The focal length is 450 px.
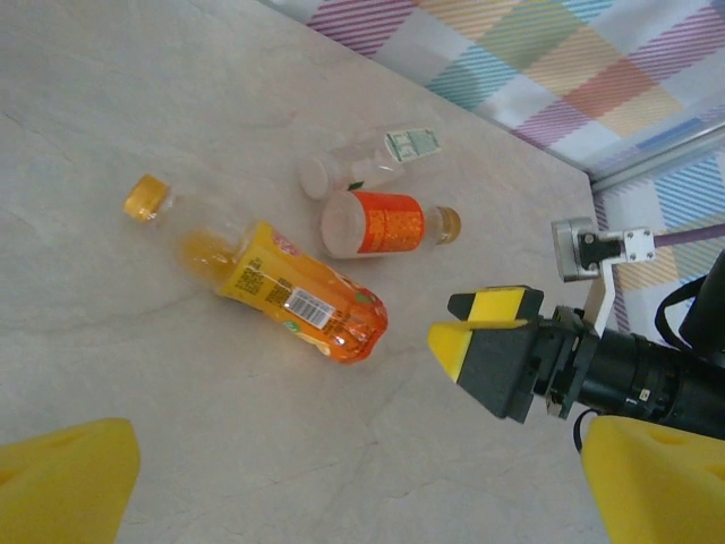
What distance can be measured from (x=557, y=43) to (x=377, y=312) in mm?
413

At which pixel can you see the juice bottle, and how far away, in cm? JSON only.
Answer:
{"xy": [283, 289], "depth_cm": 31.2}

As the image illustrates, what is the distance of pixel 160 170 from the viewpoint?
0.341 metres

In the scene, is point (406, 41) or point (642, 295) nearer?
point (406, 41)

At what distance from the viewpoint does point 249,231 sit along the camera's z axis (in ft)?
1.011

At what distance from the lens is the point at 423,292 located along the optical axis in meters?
0.467

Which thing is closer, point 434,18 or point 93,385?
point 93,385

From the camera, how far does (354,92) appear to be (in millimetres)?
489

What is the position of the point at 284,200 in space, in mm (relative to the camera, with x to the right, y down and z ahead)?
(-64, -66, 399)

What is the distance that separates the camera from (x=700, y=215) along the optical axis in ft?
2.245

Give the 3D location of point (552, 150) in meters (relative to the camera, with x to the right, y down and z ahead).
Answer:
(0.322, -0.202, 0.725)

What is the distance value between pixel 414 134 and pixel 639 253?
0.237 meters

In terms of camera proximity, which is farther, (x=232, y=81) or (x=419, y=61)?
(x=419, y=61)

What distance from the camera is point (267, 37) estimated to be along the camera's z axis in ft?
1.443

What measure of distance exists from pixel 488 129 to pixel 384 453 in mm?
464

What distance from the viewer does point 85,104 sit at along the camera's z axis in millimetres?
322

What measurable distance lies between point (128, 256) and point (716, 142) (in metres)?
0.809

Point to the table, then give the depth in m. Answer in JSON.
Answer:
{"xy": [113, 91], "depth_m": 0.337}

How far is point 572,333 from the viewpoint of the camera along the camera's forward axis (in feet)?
0.835
